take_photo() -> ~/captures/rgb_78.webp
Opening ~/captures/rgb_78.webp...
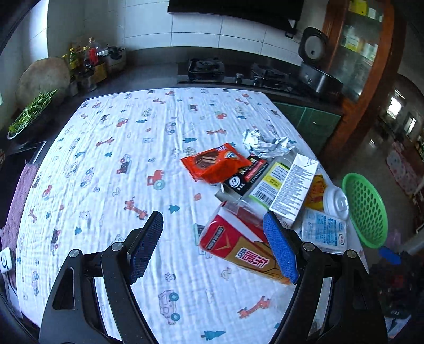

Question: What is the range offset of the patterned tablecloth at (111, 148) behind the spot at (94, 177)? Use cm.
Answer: 5.8

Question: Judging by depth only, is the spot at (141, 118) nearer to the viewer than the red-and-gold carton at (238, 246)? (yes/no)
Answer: No.

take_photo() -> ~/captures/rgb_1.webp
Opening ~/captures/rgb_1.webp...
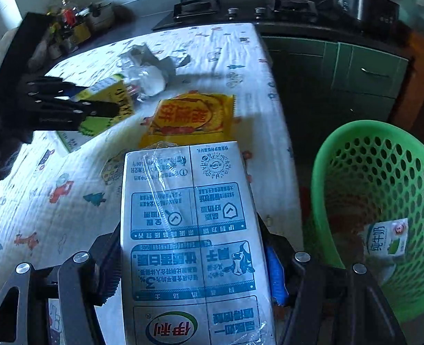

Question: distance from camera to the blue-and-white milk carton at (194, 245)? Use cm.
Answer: 8.8

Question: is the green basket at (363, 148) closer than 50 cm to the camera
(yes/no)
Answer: Yes.

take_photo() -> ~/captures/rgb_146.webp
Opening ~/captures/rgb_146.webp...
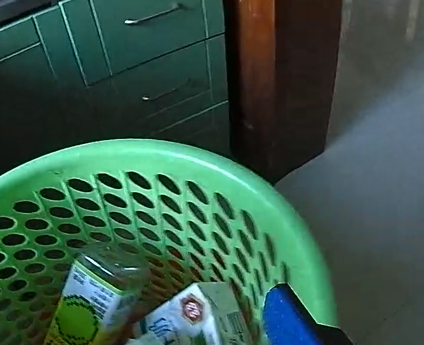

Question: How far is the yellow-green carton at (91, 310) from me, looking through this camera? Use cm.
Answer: 28.6

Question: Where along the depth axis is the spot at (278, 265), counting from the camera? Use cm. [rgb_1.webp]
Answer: 7.8

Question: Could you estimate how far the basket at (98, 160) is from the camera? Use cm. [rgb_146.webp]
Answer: 27.8

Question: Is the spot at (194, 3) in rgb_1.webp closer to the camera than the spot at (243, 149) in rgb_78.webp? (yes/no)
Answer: No.

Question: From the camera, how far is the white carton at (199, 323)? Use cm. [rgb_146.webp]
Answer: 27.9

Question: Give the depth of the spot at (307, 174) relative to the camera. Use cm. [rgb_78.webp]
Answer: 22.0

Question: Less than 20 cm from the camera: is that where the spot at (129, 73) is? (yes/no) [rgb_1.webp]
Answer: No.

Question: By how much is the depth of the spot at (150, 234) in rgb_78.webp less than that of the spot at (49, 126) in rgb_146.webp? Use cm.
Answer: 72.6

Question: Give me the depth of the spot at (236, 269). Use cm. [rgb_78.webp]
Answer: 20.4

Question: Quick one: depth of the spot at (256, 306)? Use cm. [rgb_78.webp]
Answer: 16.6

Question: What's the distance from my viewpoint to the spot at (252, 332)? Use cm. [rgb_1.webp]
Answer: 6.7

